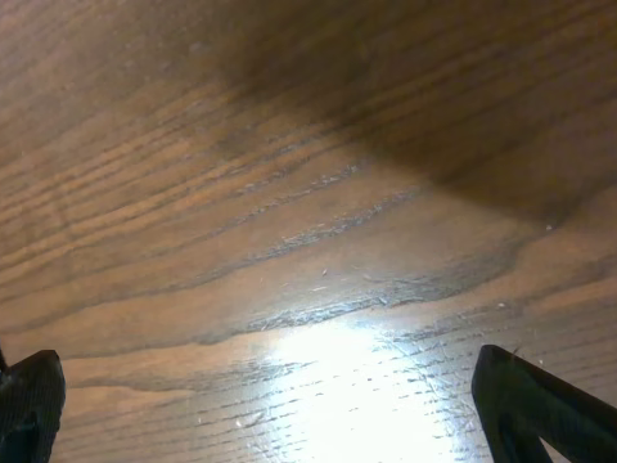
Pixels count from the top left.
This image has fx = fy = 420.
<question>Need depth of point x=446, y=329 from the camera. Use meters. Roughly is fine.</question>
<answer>0.16 m</answer>
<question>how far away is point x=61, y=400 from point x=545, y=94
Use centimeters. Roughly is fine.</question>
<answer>17 cm</answer>
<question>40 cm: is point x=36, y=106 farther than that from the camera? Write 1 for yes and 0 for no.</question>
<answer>0</answer>
